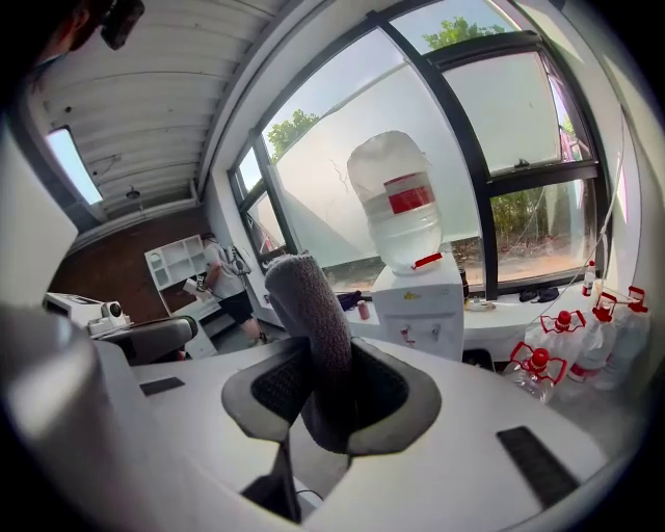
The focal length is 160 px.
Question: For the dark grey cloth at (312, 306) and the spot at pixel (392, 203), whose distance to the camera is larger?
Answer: The spot at pixel (392, 203)

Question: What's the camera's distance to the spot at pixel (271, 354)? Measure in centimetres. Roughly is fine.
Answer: 7 centimeters

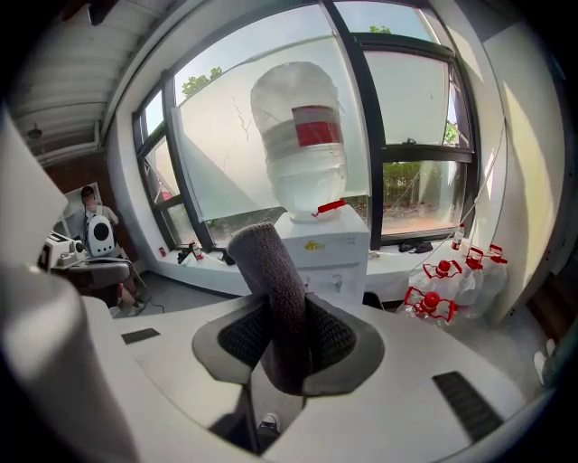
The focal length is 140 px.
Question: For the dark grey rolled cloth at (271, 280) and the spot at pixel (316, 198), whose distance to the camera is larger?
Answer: The spot at pixel (316, 198)

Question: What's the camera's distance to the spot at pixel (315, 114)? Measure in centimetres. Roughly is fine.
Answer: 27 centimeters

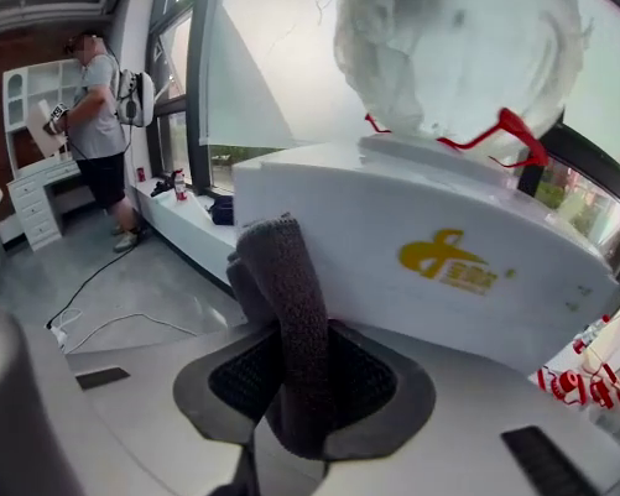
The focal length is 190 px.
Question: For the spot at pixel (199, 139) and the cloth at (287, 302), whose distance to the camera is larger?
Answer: The spot at pixel (199, 139)

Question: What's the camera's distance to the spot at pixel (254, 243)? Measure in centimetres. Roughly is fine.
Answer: 9 centimeters

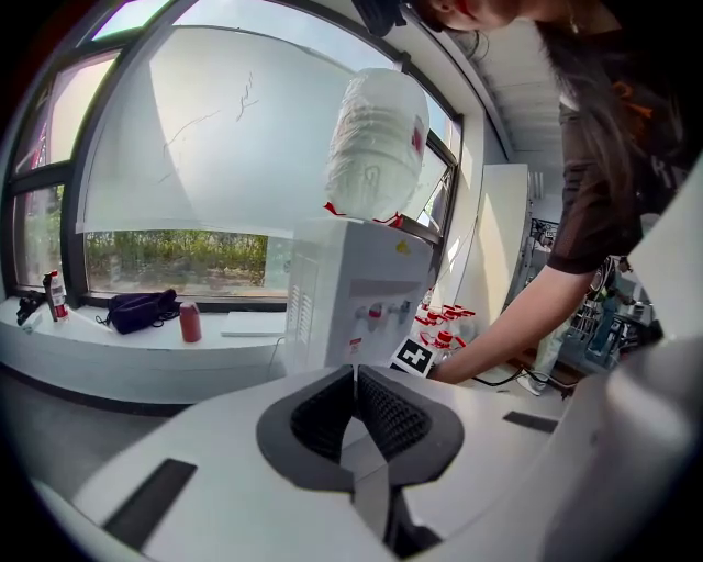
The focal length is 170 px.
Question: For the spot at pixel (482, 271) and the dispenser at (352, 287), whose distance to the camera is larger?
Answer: The spot at pixel (482, 271)

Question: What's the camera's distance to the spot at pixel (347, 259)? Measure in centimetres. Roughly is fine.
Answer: 27 centimeters

